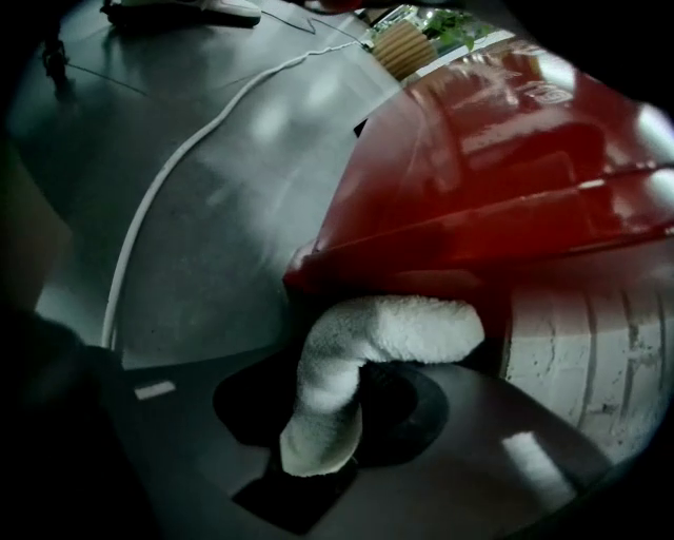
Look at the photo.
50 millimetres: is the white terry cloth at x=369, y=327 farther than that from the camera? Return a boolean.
true
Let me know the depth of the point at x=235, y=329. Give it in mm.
98 millimetres
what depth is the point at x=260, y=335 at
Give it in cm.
10.9 centimetres
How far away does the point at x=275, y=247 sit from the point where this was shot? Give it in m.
0.128 metres
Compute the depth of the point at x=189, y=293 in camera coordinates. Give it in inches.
3.3 inches
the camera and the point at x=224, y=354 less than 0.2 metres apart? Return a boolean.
true
